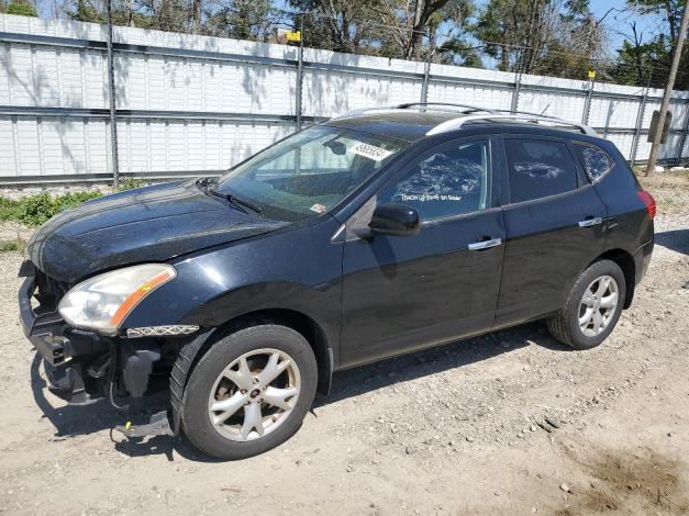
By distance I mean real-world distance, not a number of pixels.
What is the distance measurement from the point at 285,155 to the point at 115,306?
1.96 meters

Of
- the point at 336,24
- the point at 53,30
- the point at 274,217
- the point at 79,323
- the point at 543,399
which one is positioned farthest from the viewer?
the point at 336,24

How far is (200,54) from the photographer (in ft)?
32.5

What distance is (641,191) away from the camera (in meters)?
5.05

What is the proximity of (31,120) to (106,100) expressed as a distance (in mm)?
1103

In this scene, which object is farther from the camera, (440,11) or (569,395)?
(440,11)

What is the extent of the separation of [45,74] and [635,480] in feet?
28.9

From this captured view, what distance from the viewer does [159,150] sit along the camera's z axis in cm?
995

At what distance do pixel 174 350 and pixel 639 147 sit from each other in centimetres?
1773

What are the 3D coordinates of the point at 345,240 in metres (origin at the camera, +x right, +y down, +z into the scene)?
(0.01, -0.09, 3.36)

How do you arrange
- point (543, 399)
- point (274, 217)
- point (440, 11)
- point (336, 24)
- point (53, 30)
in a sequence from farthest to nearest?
point (440, 11) → point (336, 24) → point (53, 30) → point (543, 399) → point (274, 217)

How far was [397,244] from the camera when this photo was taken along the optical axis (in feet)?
11.6

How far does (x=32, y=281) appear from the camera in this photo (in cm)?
350

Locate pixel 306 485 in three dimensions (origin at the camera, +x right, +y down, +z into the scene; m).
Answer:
(-0.19, 1.16, 3.12)

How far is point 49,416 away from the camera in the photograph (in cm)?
359

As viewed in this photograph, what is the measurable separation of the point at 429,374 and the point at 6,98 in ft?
24.0

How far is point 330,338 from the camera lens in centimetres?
340

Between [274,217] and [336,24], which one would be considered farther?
[336,24]

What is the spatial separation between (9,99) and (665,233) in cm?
961

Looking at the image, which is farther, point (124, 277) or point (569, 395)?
point (569, 395)

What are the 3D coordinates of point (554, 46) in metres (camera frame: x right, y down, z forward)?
(8.60, -8.67, 25.20)

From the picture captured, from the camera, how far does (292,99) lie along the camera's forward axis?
11105 mm

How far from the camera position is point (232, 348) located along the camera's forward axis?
9.98 feet
